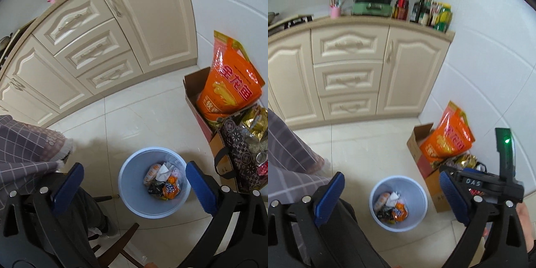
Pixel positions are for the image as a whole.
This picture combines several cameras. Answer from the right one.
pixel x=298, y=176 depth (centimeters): 12
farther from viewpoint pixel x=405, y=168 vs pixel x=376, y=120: pixel x=376, y=120
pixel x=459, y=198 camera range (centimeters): 8
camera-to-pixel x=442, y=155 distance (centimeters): 77
